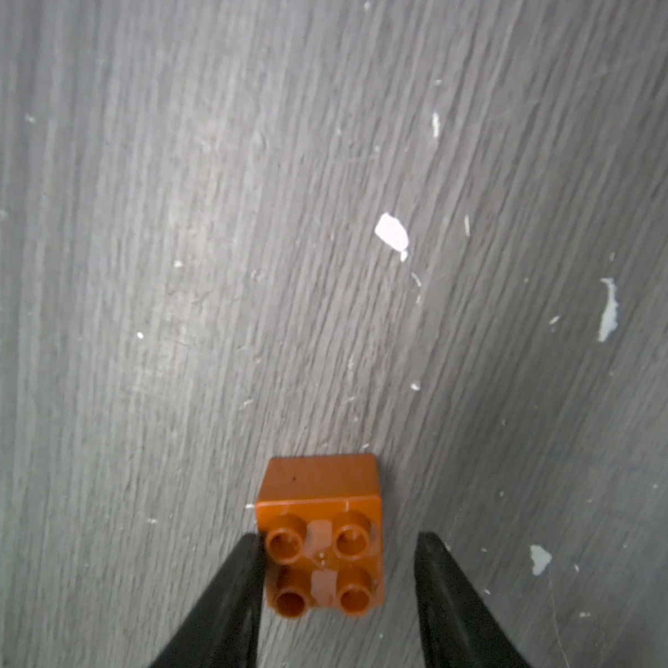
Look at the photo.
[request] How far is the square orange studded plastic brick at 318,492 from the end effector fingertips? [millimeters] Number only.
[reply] 18
